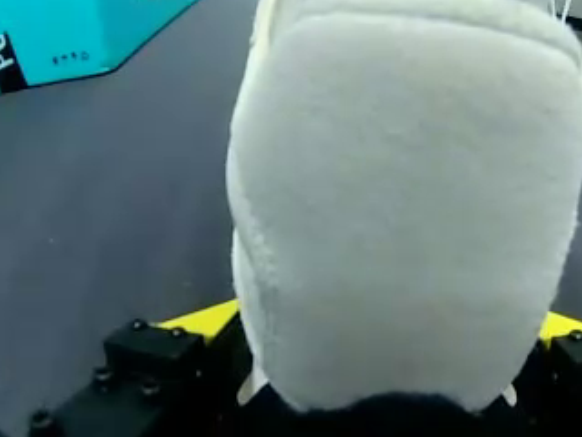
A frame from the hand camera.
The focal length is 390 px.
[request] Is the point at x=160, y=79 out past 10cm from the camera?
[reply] Yes.
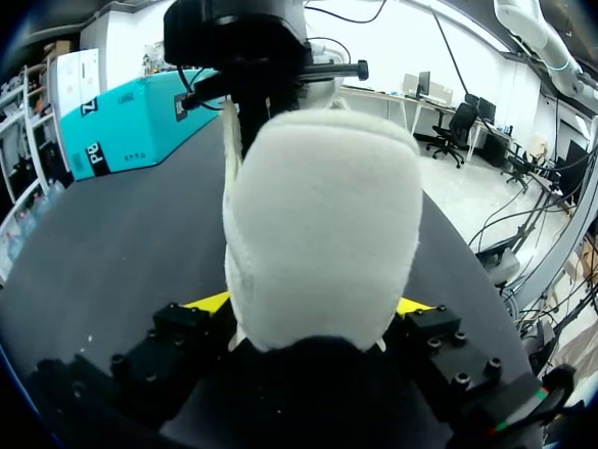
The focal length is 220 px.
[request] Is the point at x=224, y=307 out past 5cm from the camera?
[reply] Yes.
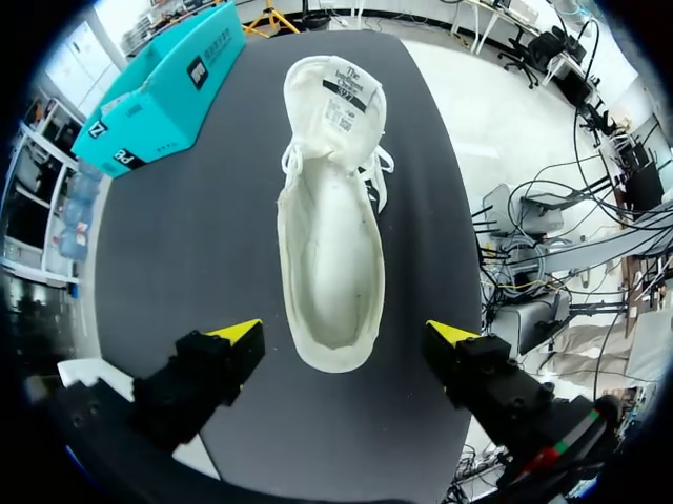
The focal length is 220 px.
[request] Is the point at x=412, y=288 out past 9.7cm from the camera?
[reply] Yes.
